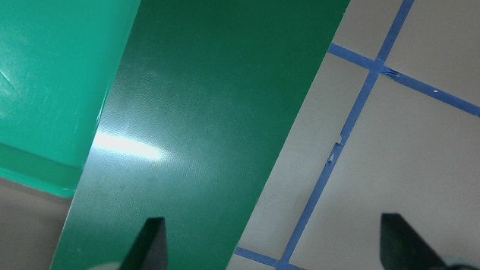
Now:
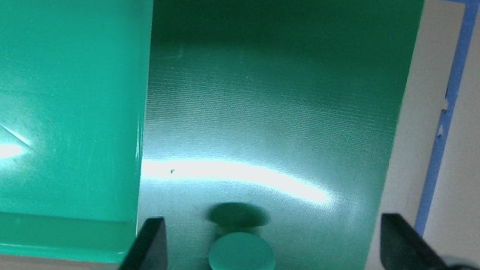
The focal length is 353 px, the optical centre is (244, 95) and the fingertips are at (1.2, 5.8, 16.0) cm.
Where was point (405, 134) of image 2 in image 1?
[305, 154]
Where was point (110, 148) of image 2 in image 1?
[78, 107]
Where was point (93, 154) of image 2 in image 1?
[64, 108]
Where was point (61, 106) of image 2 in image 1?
[48, 65]
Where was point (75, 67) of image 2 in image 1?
[67, 39]
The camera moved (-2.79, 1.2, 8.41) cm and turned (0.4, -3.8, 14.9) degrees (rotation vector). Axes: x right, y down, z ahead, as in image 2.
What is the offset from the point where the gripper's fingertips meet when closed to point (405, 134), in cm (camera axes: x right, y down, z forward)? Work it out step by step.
Same point in image 1: (305, 154)
Lens distortion: small
With the camera's turn undone = (305, 154) rotated by (-0.4, 3.8, -14.9) degrees = (343, 136)
Parallax in x = 343 - 405 = -62 px
Pixels from centre = 343 - 244 = 99 px
Depth = (focal length * move right - pixels from centre * move ahead) / parallax = (353 * (-2.79) - 99 * 8.41) / (-62) = (-984.87 - 832.59) / (-62) = -1817.46 / (-62) = 29.3 cm
Right of the camera = (x - centre x) * depth / focal length = (405 - 244) * 29.3 / 353 = 13.4 cm
Down from the camera = (y - centre y) * depth / focal length = (134 - 95) * 29.3 / 353 = 3.2 cm
From the fingertips = (right, down, depth) - fingertips = (13.4, 3.2, 29.3) - (1.2, 5.8, 16.0) = (12.2, -2.6, 13.3) cm
If I closed now, would that point be between the fingertips? no
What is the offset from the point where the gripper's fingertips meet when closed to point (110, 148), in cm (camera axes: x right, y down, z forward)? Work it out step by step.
Same point in image 1: (78, 107)
Lens distortion: small
With the camera's turn undone = (78, 107) rotated by (-0.4, 3.8, -14.9) degrees = (114, 147)
Parallax in x = 114 - 110 = 4 px, too small to triangulate
Estimated depth ~ 28.2 cm
Right of the camera = (x - centre x) * depth / focal length = (110 - 244) * 28.2 / 353 = -10.7 cm
Down from the camera = (y - centre y) * depth / focal length = (148 - 95) * 28.2 / 353 = 4.2 cm
From the fingertips = (right, down, depth) - fingertips = (-10.7, 4.2, 28.2) - (1.2, 5.8, 16.0) = (-11.9, -1.6, 12.2) cm
If I closed now, would that point be between the fingertips? no
